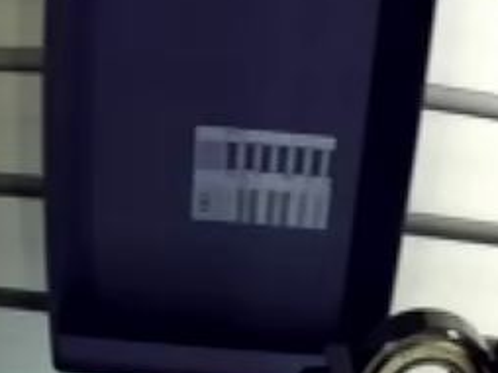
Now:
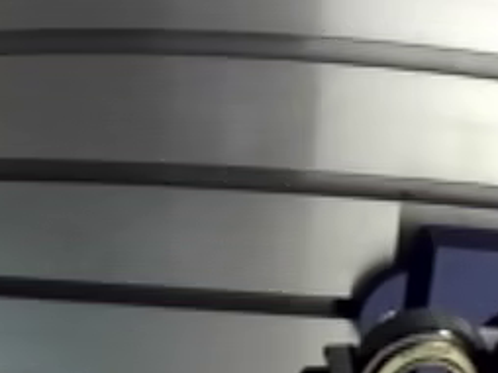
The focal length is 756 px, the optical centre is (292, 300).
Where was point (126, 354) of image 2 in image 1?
out of view
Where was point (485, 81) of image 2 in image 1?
out of view
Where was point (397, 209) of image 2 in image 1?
out of view
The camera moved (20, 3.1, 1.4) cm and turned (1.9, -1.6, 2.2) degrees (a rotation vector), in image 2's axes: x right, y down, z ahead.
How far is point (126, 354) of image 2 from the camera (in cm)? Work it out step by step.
Same point in image 1: out of view, so can't triangulate
Estimated depth ≈ 30.7 cm
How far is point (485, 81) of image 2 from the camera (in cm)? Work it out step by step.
Same point in image 1: out of view, so can't triangulate
Estimated depth ≈ 26.0 cm
